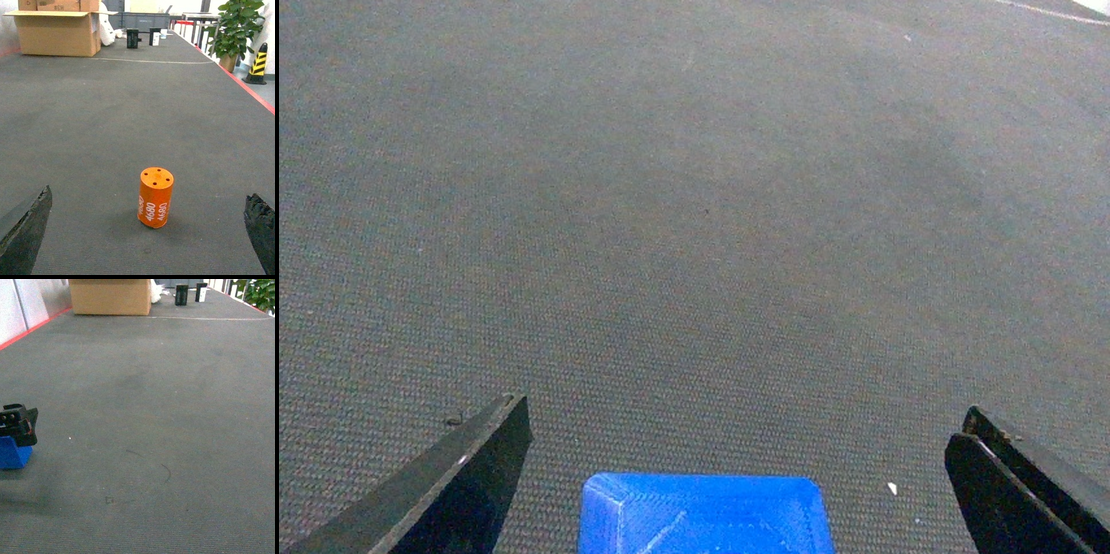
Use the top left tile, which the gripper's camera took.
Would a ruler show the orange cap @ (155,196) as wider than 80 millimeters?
Nope

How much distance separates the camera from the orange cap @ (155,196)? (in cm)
30.7 centimeters

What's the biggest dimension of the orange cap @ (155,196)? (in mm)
89 millimeters

